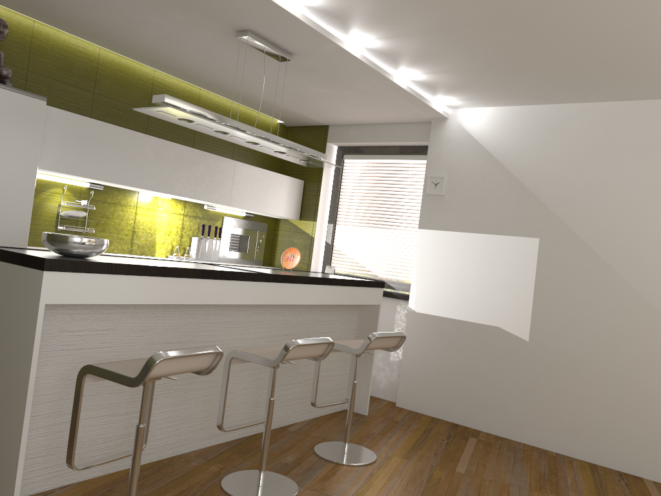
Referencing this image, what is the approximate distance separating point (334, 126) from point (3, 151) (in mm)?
3329

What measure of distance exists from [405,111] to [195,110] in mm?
2332

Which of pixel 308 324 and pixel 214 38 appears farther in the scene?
pixel 308 324

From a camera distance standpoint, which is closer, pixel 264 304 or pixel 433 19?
pixel 433 19

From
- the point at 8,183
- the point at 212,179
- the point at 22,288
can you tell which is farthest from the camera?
the point at 212,179

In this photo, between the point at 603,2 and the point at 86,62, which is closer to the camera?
the point at 603,2

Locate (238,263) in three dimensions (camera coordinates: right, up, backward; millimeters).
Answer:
(-958, -165, -5960)

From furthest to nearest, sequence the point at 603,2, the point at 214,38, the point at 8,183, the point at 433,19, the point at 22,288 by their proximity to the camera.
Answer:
the point at 214,38
the point at 8,183
the point at 433,19
the point at 603,2
the point at 22,288

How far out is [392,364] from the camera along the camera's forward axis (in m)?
5.44

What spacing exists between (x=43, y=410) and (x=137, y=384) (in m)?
0.86

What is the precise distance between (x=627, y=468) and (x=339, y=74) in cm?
359

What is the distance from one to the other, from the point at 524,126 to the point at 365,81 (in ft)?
4.71

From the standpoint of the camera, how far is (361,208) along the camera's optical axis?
6.02 meters

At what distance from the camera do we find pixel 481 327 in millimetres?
4862

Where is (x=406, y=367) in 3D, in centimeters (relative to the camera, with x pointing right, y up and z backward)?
(70, -109, -523)

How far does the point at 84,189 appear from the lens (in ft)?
14.8

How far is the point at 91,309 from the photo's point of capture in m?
2.87

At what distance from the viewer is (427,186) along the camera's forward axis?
17.2ft

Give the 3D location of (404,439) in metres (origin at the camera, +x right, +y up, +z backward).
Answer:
(0.55, -1.43, -4.29)

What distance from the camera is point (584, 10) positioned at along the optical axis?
3.02 m

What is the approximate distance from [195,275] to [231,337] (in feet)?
2.37

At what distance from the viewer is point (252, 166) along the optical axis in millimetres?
5530

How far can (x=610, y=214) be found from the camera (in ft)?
14.3
